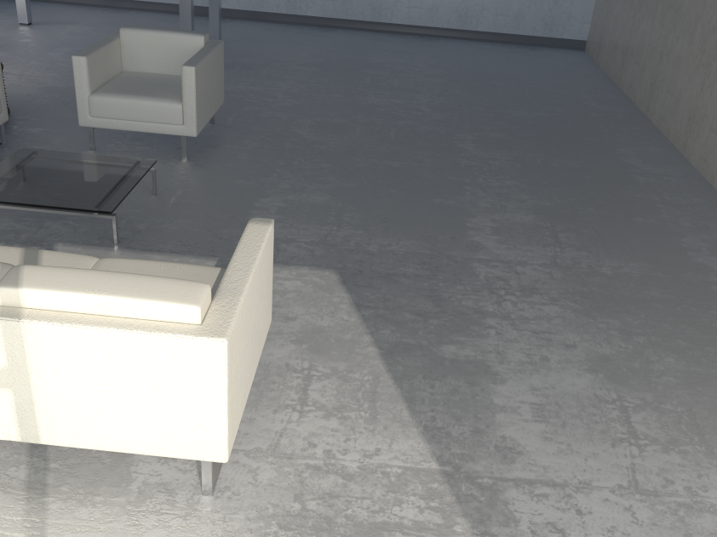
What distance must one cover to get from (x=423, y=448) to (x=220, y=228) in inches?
73.5

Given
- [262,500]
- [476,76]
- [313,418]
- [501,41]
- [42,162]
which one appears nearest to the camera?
[262,500]

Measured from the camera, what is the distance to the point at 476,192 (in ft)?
15.3

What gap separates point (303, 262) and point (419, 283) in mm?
576

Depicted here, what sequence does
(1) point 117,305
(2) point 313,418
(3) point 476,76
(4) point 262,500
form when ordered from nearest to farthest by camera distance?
(1) point 117,305 → (4) point 262,500 → (2) point 313,418 → (3) point 476,76

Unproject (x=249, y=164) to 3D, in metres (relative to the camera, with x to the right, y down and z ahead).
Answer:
(-0.70, -0.66, 4.80)

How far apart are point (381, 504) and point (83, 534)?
0.88 meters

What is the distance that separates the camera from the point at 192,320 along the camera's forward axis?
207 cm

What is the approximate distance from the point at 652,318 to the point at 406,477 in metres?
1.63

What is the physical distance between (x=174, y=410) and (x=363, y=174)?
2903mm

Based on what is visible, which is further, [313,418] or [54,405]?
[313,418]

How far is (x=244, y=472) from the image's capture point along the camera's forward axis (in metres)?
2.41

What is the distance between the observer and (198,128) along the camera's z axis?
4742 millimetres

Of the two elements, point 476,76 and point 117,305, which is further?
point 476,76

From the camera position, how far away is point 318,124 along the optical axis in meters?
5.63

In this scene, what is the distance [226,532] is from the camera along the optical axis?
7.20 feet

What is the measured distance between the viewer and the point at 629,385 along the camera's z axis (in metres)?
3.00

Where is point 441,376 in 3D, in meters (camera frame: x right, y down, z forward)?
(0.32, 0.42, 2.95)

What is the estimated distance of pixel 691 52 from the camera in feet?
18.7

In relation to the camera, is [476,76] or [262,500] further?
[476,76]

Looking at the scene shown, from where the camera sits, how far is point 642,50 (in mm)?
6800

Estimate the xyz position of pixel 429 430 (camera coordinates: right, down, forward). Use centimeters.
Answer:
(25, 57, 266)

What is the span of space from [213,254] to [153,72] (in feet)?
6.68
